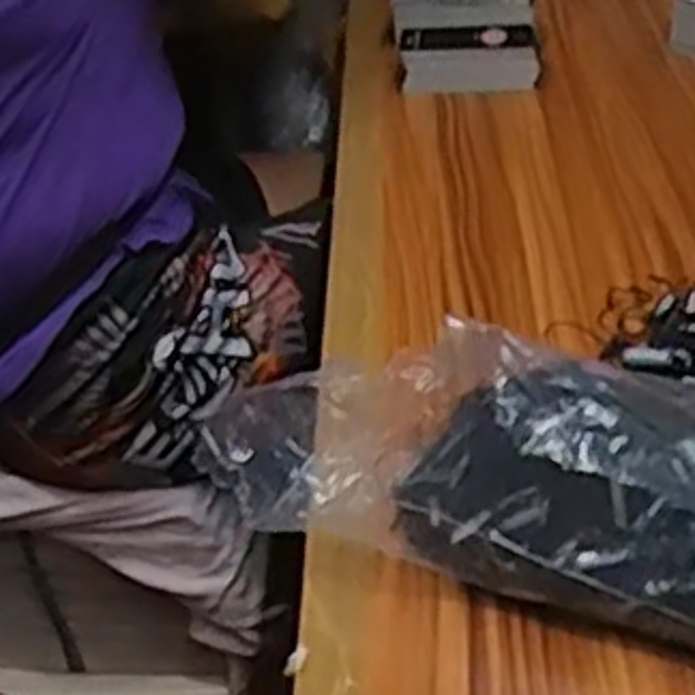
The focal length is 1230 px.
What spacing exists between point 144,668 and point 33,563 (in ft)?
0.518

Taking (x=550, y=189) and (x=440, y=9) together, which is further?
(x=440, y=9)

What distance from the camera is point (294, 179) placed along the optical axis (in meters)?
1.342

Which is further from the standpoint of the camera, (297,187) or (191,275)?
(297,187)

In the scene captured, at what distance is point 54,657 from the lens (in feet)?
3.844

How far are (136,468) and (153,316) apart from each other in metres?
0.130

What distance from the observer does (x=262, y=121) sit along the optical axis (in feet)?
4.357

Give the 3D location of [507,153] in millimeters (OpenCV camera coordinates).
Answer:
(123, -151, 960)

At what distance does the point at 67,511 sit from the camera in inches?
39.74

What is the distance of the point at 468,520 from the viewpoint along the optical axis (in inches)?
23.38

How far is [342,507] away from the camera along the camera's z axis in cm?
64.1

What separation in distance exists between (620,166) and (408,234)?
7.15 inches

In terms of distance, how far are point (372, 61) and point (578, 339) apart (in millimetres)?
429

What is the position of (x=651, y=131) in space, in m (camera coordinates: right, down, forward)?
(0.234, -0.167, 0.968)

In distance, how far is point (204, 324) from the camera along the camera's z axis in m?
0.944

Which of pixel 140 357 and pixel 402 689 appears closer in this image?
pixel 402 689

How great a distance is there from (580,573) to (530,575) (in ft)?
0.074

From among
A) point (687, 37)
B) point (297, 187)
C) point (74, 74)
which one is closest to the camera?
point (74, 74)

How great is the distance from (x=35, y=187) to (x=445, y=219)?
30.1cm

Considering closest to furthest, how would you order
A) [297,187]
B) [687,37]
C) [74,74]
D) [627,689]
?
[627,689] < [74,74] < [687,37] < [297,187]

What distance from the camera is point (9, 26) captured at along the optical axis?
830 mm

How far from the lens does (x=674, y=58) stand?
1.058 metres

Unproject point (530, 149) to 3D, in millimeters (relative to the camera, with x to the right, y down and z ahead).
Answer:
(142, -154, 963)
